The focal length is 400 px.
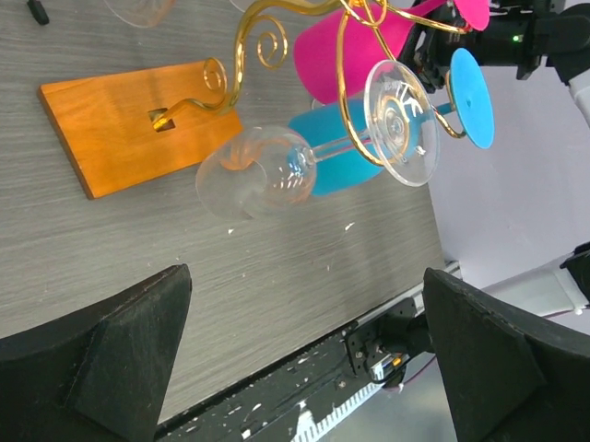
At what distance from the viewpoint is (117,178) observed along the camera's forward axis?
1.416 ft

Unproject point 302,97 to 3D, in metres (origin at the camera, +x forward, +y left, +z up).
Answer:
(0.654, -0.014, 0.203)

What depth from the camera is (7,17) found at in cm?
40.3

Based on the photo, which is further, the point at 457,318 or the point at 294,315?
the point at 294,315

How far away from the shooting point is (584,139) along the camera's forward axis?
67.4cm

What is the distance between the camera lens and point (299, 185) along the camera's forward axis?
0.278m

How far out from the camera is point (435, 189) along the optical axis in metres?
0.906

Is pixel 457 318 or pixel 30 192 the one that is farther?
pixel 30 192

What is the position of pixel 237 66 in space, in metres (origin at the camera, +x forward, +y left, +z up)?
(0.345, 0.049, 0.133)

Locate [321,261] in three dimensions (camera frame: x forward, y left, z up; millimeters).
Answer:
(631, -43, -65)

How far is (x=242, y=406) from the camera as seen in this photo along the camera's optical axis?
1.669ft

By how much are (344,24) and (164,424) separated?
44.1cm

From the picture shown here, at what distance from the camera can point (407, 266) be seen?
778 millimetres

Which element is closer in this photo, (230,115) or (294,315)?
(230,115)

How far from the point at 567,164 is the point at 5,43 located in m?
0.841

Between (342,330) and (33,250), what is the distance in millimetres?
437

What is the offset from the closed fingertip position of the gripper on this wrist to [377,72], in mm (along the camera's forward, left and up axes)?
(48, -38, 93)

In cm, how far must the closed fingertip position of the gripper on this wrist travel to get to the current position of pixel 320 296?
48.1

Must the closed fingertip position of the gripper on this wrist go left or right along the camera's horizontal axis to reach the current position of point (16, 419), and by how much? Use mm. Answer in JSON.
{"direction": "left", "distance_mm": 47}

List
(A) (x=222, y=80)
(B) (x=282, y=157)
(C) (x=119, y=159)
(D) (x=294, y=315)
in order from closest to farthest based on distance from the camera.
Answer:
(B) (x=282, y=157), (C) (x=119, y=159), (A) (x=222, y=80), (D) (x=294, y=315)

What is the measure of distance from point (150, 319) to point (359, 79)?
0.348 m

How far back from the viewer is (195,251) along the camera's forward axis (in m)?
0.498

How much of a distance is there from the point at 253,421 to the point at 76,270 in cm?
28.8

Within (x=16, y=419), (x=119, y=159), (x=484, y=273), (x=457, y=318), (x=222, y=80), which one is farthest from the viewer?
(x=484, y=273)

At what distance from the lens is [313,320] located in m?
0.605

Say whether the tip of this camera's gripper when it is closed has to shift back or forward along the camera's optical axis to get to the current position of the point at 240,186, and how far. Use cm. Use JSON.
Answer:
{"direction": "forward", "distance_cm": 13.7}

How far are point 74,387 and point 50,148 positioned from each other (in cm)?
40.6
